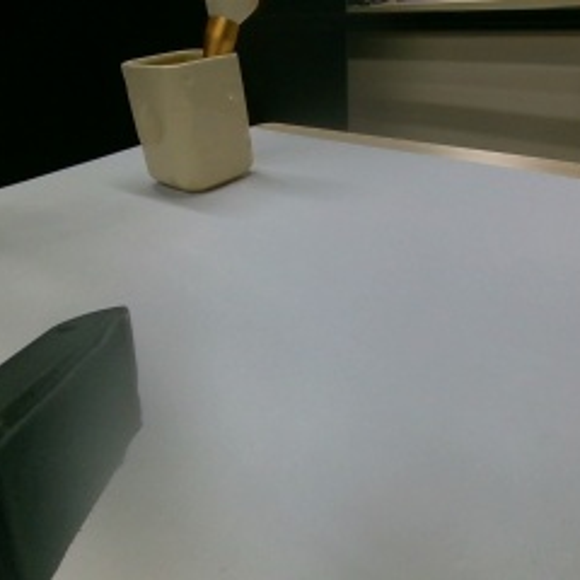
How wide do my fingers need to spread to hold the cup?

Best guess: 101 millimetres.

